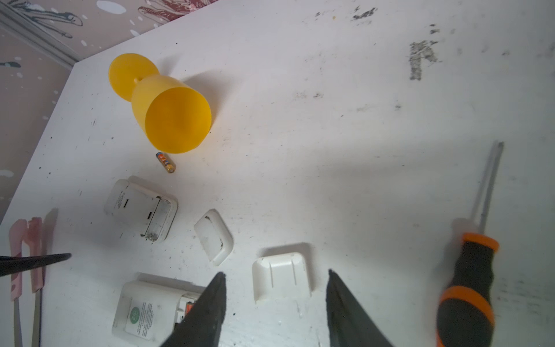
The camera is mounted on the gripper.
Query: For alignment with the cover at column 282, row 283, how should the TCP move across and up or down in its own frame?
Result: 0.3 inches right / 3.3 inches down
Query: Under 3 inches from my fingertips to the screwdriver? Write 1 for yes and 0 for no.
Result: 0
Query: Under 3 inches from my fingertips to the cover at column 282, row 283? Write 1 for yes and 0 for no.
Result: 0
